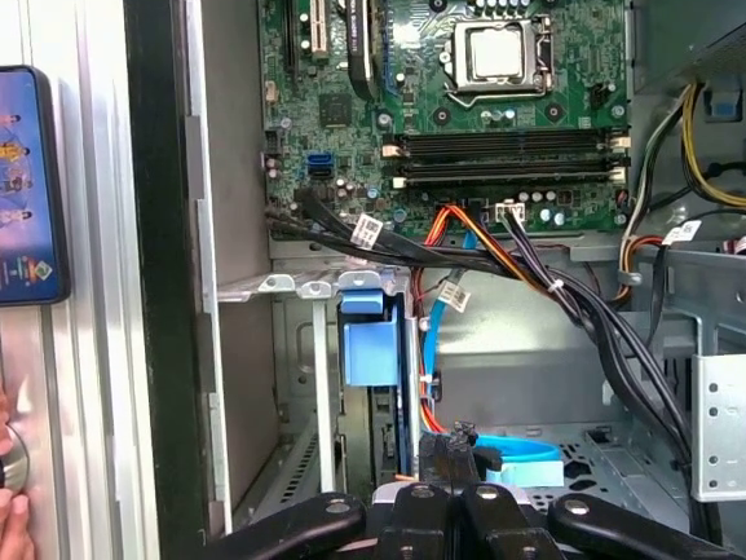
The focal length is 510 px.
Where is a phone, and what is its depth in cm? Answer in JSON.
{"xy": [32, 233], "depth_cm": 35.5}
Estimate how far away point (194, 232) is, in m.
0.195
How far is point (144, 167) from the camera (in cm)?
18.9
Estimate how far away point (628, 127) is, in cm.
35.2
